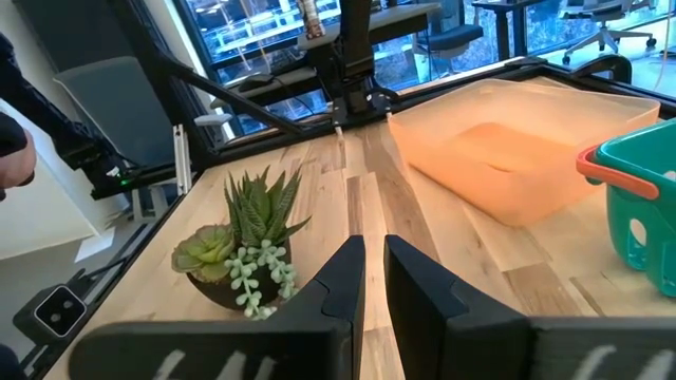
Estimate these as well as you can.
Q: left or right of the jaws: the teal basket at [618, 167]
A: I'd say right.
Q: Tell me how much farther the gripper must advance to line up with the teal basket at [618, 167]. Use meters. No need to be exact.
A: 0.11m.
